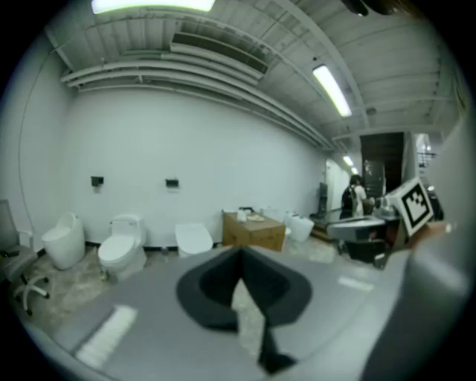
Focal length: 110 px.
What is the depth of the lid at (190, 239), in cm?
116.6
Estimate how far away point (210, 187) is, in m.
1.661
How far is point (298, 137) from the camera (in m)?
2.510
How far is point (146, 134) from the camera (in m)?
1.164
